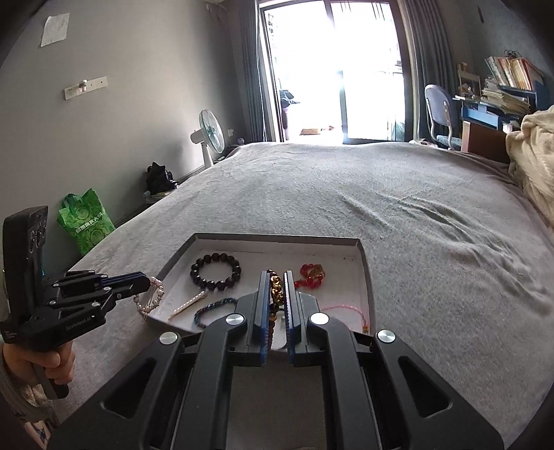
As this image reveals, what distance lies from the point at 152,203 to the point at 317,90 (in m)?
2.391

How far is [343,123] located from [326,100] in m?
0.425

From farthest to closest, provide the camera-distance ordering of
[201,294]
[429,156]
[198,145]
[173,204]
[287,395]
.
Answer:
[198,145], [429,156], [173,204], [201,294], [287,395]

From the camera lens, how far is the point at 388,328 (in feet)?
0.698

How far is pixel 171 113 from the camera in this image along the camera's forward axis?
1499 millimetres

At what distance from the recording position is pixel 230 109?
2214mm

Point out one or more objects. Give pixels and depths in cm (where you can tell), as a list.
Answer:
- tray [277,239]: 35.0 cm
- green bag [87,222]
- fan [210,137]: 165.6 cm
- blue bracelet [211,310]

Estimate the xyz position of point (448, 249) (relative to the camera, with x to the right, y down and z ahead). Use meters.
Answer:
(0.320, 0.040, 0.294)

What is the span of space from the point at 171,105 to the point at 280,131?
1505mm

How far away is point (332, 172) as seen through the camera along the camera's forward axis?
654 millimetres

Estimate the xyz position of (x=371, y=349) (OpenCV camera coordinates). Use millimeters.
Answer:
(39, 48, 68)

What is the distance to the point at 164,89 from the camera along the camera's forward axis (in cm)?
135.9

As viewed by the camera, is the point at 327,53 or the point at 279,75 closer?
the point at 327,53

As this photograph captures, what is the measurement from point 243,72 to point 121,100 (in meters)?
1.555

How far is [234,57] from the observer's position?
2007 millimetres

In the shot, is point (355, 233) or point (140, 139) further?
point (140, 139)

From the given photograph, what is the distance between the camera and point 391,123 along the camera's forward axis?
204.1 centimetres

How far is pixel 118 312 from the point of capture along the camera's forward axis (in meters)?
0.262
